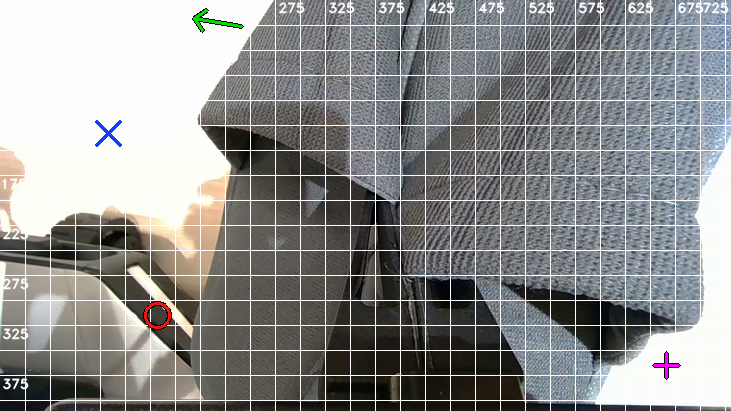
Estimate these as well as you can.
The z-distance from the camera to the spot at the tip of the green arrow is 515mm.
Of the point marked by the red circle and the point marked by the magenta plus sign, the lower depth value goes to the point marked by the red circle.
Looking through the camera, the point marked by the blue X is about 523mm away.
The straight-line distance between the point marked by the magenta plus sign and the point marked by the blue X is 940mm.
